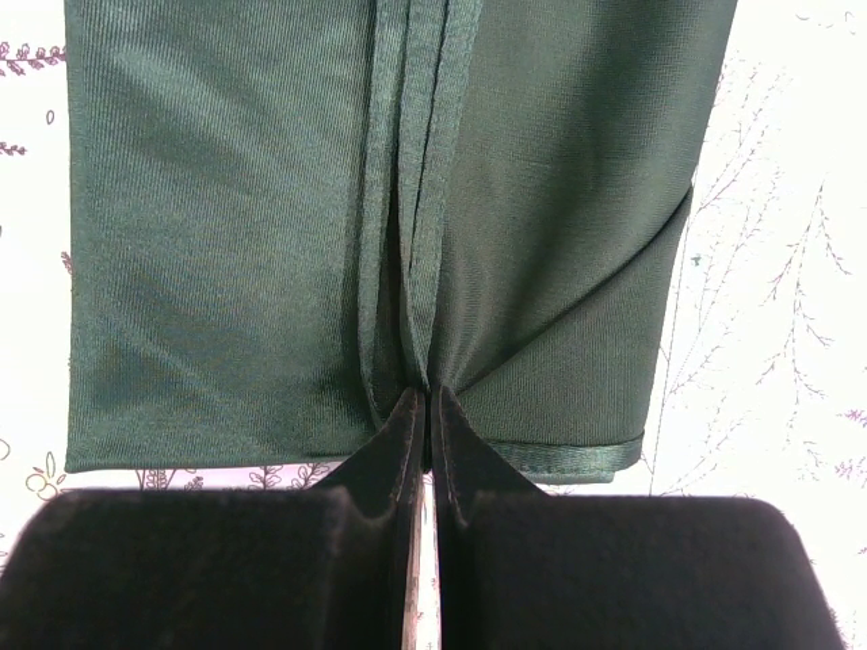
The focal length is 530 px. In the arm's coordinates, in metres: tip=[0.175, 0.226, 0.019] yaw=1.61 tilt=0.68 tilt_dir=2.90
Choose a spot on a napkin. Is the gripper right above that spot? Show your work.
Napkin: at (217, 230)
Where the gripper would land: (425, 392)
Offset right in the image: about -0.052 m
Offset up in the image: about 0.047 m
Image right, in the arm's axes = (cos(yaw), sin(yaw)) = (cos(1.61), sin(1.61)) = (-0.039, 0.999)
Image up, in the arm's axes = (-sin(yaw), cos(yaw)) = (-0.999, -0.039)
Move = offset right * image right + offset up * image up = -0.052 * (-0.039, 0.999) + 0.047 * (-0.999, -0.039) = (-0.045, -0.054) m
Target = tip + move = (0.175, 0.226) + (-0.045, -0.054) = (0.130, 0.172) m
Length of the move = sqrt((-0.045)^2 + (-0.054)^2) = 0.070 m
Lined up (within 0.02 m)? 0.070 >= 0.02, so no
